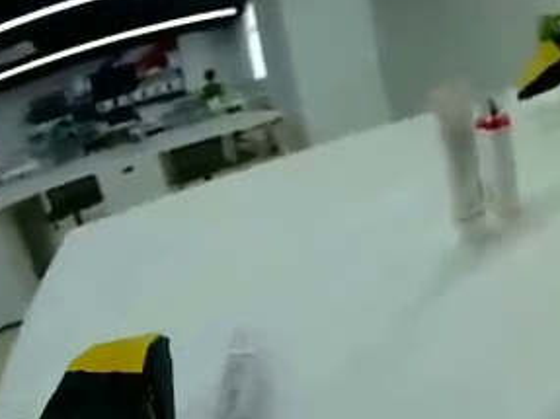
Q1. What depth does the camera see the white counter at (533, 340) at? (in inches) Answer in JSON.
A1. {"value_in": 10.8}

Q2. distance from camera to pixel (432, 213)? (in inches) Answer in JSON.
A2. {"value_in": 22.3}

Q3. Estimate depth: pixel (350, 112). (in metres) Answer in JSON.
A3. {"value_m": 3.029}

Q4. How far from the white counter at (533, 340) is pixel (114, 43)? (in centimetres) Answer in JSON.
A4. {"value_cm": 583.3}

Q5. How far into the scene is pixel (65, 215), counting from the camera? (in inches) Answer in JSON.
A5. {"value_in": 123.9}

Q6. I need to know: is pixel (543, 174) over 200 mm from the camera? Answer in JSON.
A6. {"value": true}

